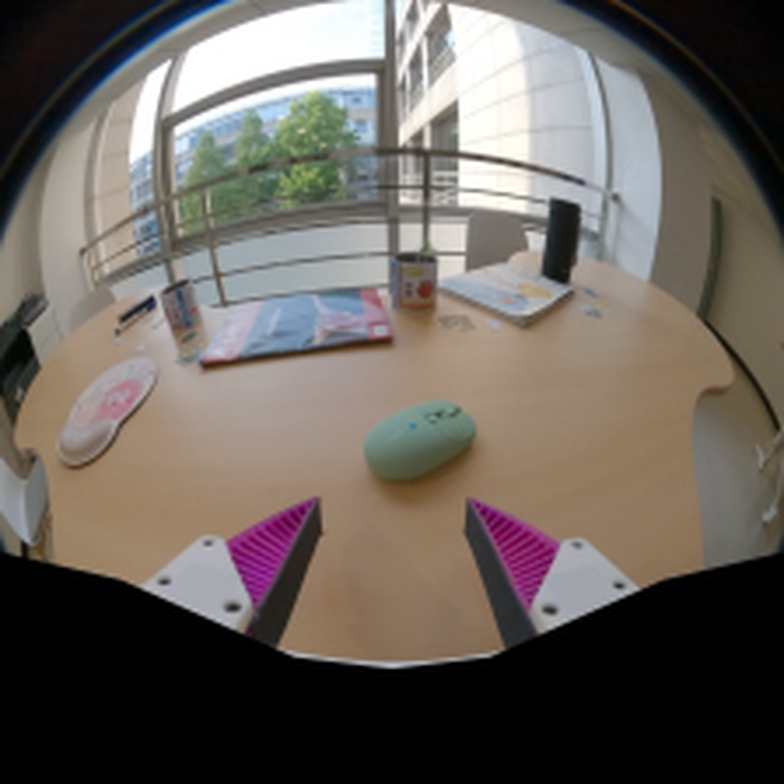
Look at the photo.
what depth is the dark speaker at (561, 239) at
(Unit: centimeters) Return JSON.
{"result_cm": 57.0}
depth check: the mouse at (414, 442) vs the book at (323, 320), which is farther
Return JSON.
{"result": "book"}
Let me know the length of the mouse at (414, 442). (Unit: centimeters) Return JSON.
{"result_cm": 9.1}
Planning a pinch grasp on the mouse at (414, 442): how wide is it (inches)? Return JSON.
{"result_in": 2.1}
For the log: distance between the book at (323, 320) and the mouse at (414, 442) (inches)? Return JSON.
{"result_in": 11.3}
